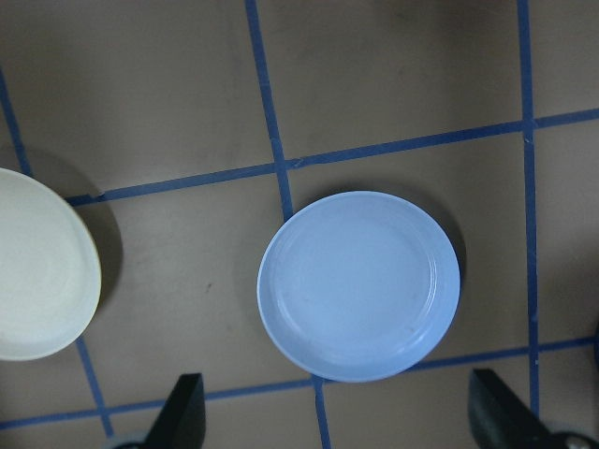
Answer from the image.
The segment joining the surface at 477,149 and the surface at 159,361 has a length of 0.40 meters.
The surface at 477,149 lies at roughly 0.42 meters from the camera.
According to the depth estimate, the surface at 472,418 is 0.15 meters from the camera.
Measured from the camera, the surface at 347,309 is 0.45 meters away.
